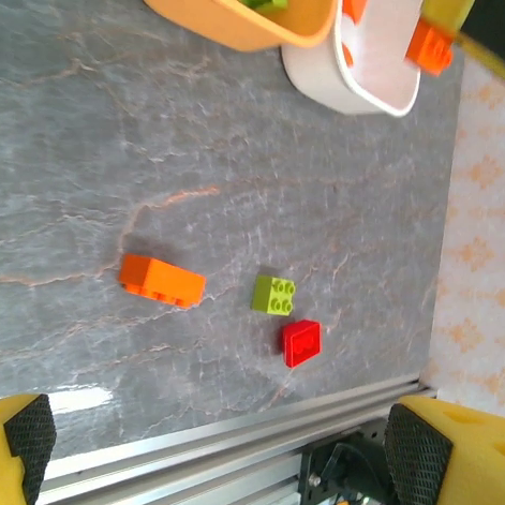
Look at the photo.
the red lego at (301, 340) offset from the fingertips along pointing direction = 26 centimeters
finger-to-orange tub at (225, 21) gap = 25 centimeters
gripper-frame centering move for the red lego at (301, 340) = right 8 centimeters; down 17 centimeters
